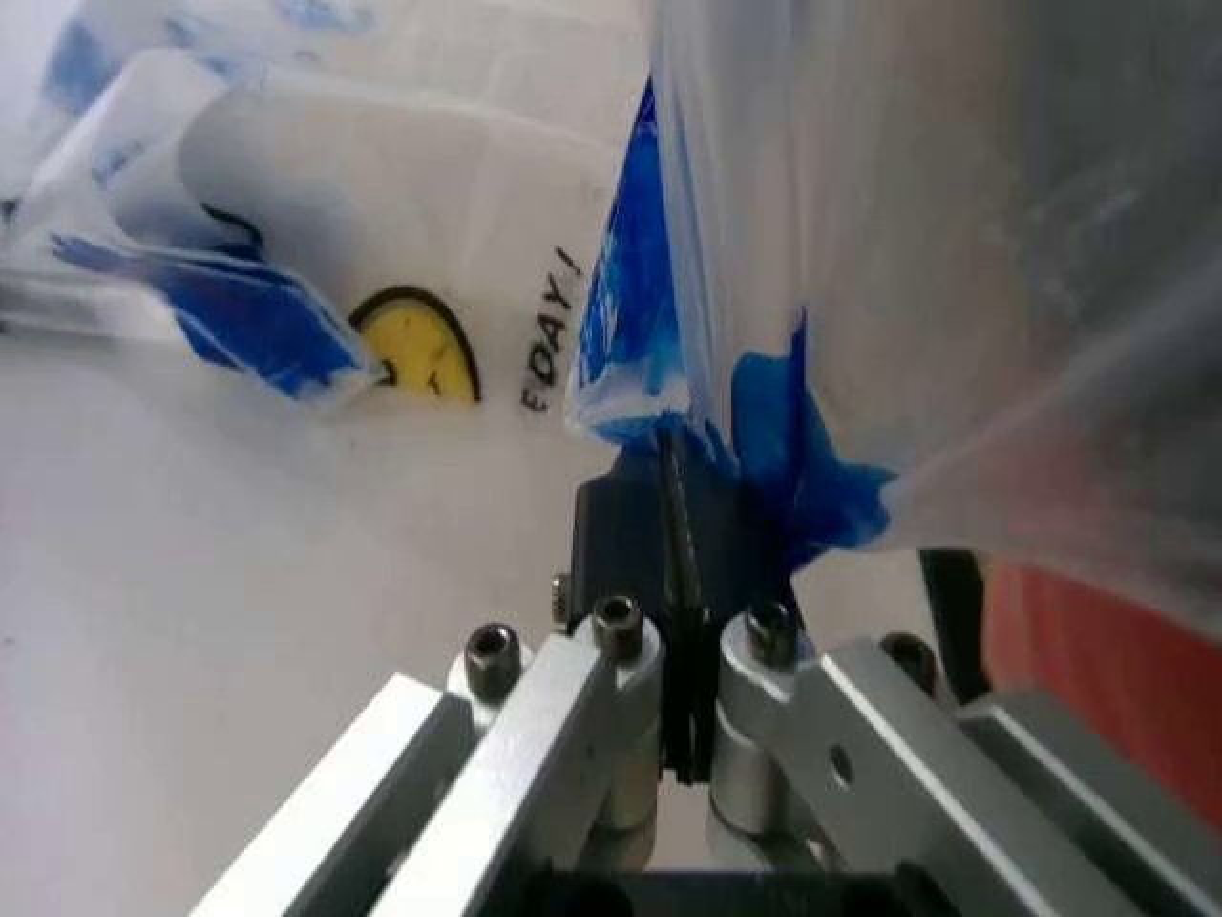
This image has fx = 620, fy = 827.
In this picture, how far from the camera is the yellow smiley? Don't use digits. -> Twelve inches.
